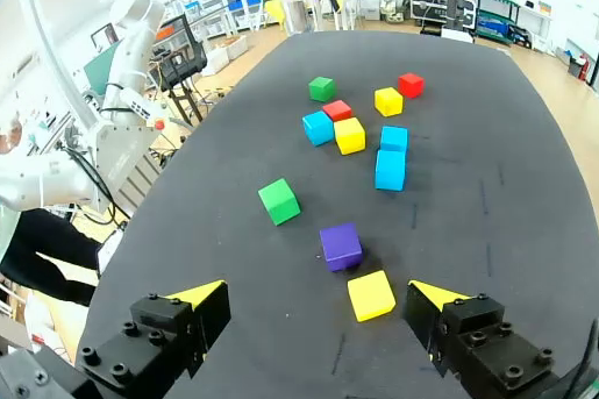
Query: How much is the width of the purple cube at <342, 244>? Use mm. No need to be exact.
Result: 30 millimeters
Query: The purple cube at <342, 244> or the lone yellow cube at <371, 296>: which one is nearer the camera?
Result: the lone yellow cube
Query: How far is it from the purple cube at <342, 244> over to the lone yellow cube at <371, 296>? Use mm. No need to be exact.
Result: 49 millimeters
